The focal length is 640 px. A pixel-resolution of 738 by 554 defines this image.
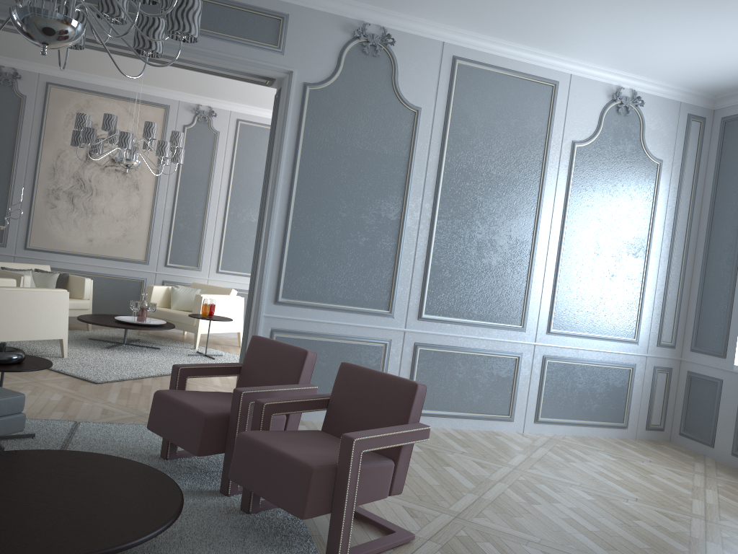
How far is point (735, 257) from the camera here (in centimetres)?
471

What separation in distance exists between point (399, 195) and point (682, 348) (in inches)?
105

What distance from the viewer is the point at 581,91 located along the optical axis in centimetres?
473

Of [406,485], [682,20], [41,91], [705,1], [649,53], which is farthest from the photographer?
[41,91]

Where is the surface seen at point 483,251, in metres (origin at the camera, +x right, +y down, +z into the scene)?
(0.82, -0.10, 4.55)

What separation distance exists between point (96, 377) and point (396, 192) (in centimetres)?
251

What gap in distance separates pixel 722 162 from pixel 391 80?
270 centimetres

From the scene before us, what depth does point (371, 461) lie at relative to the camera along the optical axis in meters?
2.41

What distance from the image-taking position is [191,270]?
748 centimetres

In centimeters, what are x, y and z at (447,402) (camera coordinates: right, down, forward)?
(56, 96, 451)

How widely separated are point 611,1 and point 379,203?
1.83 meters

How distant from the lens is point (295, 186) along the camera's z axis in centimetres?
413

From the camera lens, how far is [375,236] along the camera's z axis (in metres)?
4.31

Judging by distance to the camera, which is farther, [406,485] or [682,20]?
[682,20]

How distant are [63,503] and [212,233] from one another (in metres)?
5.80

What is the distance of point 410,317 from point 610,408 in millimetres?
1814

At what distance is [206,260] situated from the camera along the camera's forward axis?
753cm

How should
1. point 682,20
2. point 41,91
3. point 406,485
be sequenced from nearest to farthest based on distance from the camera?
1. point 406,485
2. point 682,20
3. point 41,91

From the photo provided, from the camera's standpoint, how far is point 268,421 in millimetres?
2594

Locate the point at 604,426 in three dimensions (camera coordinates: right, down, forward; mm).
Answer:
(1804, 1232, 4898)

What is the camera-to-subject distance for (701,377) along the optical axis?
4.86 m

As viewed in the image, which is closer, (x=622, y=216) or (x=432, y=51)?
(x=432, y=51)

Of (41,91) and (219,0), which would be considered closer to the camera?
(219,0)
